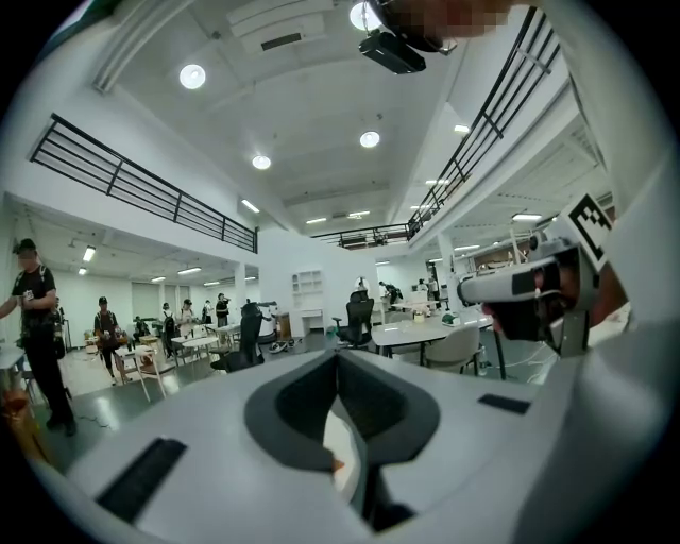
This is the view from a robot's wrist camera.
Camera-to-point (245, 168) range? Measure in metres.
around 4.69 m

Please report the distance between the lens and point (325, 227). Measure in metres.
around 9.79 m

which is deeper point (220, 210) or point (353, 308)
point (220, 210)

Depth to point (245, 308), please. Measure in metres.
around 1.65 m

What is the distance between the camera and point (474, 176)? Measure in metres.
around 2.08 m

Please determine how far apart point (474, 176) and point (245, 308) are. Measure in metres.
around 4.05 m

